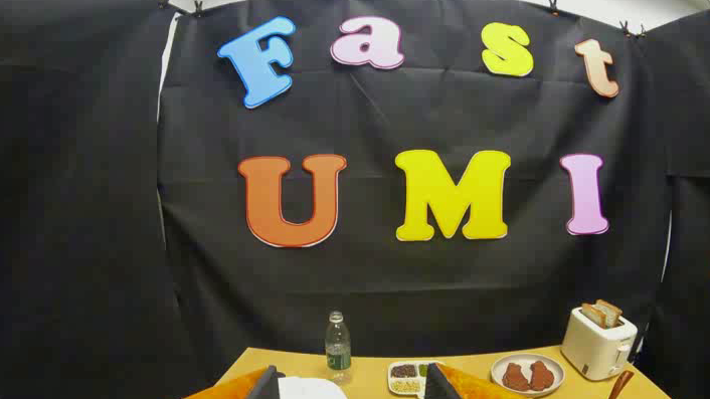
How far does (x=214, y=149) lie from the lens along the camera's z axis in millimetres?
915

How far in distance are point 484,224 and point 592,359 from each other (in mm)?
512

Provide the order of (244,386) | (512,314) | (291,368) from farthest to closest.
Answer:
(512,314), (291,368), (244,386)

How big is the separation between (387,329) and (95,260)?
0.858 metres

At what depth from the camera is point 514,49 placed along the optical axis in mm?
801

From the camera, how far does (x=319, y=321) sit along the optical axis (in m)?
0.873

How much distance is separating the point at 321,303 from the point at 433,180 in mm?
510

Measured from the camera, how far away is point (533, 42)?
31.25 inches

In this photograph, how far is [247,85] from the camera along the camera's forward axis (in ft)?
3.024

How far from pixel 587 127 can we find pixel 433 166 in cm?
52.9

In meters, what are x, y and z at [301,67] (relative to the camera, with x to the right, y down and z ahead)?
(-0.166, -0.466, 0.912)

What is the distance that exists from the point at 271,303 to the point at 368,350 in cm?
33.6

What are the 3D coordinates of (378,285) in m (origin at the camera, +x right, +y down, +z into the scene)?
(0.067, 0.279, 0.884)

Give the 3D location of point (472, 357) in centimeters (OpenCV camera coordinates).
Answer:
(30.2, 45.5, 69.3)

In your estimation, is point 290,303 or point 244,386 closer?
point 244,386

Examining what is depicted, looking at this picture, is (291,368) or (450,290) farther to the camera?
(450,290)

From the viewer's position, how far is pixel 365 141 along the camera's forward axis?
89.8 cm

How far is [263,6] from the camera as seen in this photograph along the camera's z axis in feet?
2.986

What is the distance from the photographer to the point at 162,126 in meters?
0.880

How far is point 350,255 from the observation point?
0.898m

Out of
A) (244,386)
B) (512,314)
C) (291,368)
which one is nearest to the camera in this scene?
(244,386)

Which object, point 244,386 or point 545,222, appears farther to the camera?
point 545,222

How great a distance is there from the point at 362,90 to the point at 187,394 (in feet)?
4.029
